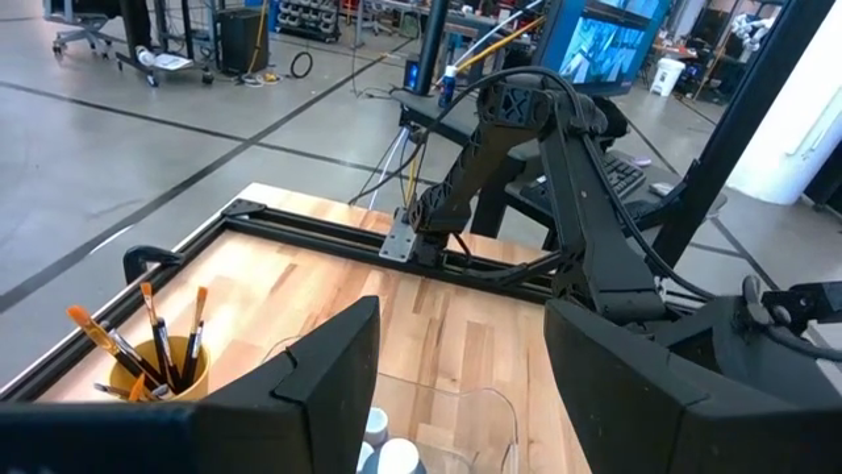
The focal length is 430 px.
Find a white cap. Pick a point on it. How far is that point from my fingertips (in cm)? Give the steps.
Where the fingertips would meet: pixel (464, 315), depth ≈ 11.0 cm
White cap: pixel (399, 452), depth ≈ 29.8 cm
Ahead = object depth - fingertip depth = 29.8 - 11.0 = 18.8 cm
Right of the fingertips ≈ -2.8 cm
Down from the fingertips ≈ 12.9 cm
Distance = sqrt(ahead^2 + right^2 + down^2) = sqrt(18.8^2 + (-2.8)^2 + 12.9^2) = 23.0 cm
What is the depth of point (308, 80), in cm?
444.7
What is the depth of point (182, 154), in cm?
272.5
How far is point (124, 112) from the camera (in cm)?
309.7
